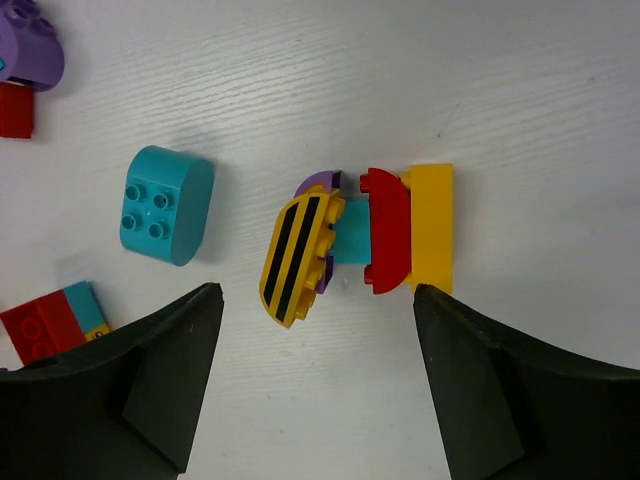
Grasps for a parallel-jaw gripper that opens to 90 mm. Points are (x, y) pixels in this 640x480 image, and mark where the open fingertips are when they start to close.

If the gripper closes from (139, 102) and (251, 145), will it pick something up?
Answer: No

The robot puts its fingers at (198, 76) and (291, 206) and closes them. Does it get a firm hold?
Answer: No

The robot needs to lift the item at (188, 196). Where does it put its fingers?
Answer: [[130, 144], [222, 262]]

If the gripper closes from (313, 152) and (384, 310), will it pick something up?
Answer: Yes

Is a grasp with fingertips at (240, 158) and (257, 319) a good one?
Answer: No

